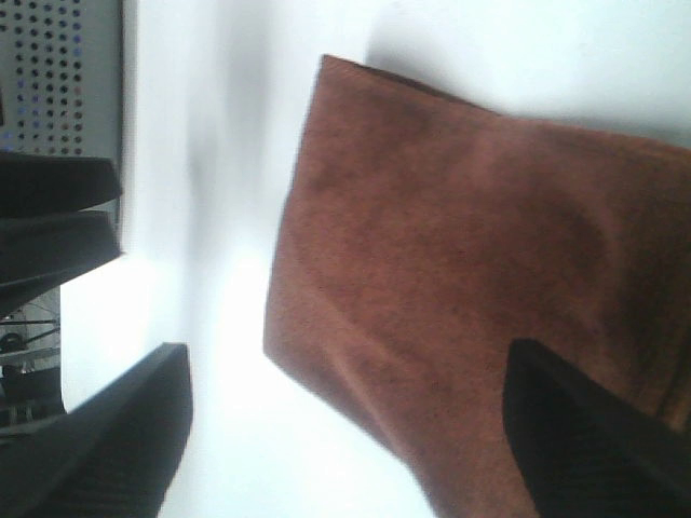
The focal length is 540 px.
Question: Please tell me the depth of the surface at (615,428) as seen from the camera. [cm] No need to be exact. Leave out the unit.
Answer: 8

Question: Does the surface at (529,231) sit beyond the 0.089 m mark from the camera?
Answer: yes

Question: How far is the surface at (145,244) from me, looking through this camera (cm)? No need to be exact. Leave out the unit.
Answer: 41

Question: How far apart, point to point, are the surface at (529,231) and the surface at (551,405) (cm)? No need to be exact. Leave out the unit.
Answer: 7

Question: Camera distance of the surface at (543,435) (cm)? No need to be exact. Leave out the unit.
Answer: 10

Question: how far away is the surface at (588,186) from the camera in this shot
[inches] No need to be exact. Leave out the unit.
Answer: 6

